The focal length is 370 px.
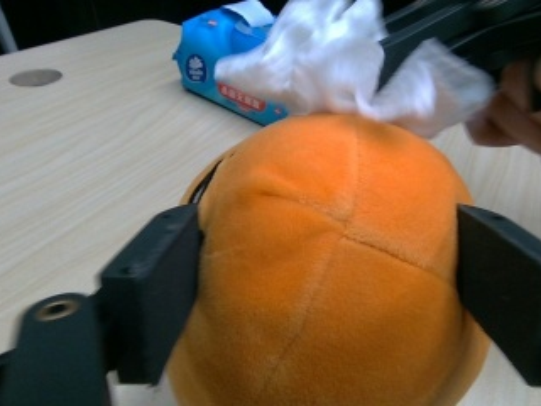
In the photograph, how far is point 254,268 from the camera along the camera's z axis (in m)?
0.08

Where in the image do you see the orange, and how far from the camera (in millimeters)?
(332, 271), 79 millimeters

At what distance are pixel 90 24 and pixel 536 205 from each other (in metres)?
1.59

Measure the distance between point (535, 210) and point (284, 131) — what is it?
0.901 ft

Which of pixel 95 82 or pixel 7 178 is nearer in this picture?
pixel 7 178

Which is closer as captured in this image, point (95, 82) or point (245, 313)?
point (245, 313)

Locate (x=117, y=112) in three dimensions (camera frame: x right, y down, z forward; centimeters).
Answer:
(-14.6, -8.7, 36.0)

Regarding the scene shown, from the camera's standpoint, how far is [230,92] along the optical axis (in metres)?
0.35

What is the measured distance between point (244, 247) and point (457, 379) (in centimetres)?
6.2

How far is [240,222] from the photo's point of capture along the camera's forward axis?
0.09m

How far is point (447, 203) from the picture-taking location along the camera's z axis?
90 mm

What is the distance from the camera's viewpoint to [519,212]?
0.27m

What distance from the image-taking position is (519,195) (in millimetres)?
290

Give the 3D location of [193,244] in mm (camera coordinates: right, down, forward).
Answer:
(-18, 10, 89)

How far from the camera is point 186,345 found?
0.292 ft

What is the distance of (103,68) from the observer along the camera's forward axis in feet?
1.44

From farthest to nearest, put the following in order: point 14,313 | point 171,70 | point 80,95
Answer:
1. point 171,70
2. point 80,95
3. point 14,313

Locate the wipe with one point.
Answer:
(332,51)
